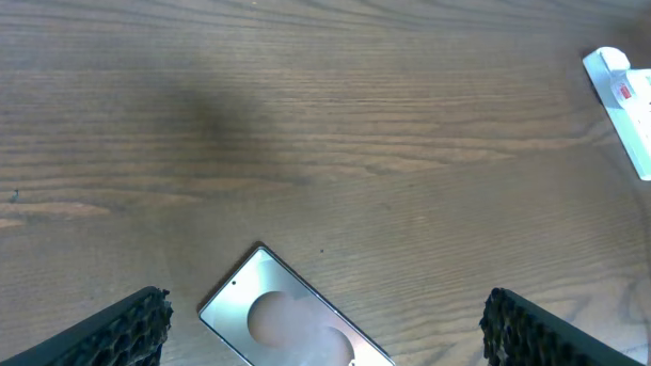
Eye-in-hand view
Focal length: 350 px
Input: Along the viewing direction, how far away is the spot at (x=46, y=13) in cm?
Output: 33.4
Input: Measure how far the spot at (x=314, y=288) and the spot at (x=332, y=284) are from each other. In cm, please.
Output: 1.8
Input: Tell me the distance from the viewpoint to the spot at (x=332, y=284). In cm, please.
Output: 32.2
Input: Depth to the spot at (x=314, y=288), please. In cm, please.
Output: 31.5
